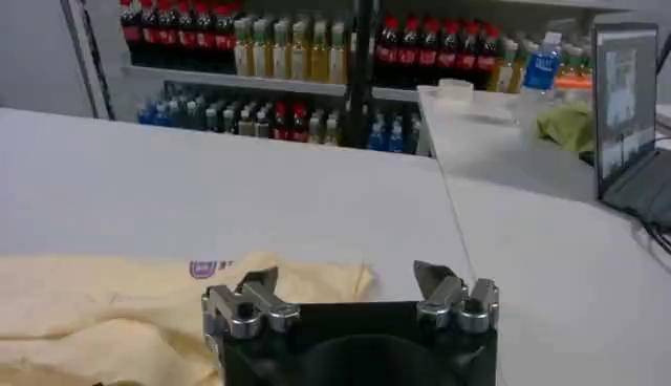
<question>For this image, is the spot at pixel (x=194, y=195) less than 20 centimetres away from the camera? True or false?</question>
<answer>false</answer>
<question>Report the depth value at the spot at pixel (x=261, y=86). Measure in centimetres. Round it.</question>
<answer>About 133 centimetres.</answer>
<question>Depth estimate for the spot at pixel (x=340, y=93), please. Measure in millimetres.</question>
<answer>Looks like 1321 millimetres.</answer>
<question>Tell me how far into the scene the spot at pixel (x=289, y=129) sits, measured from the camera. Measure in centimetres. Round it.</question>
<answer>Approximately 141 centimetres.</answer>
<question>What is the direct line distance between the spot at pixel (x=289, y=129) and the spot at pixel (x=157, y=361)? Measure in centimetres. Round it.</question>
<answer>123 centimetres or so.</answer>
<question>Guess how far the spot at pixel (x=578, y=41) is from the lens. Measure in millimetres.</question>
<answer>Roughly 1448 millimetres.</answer>
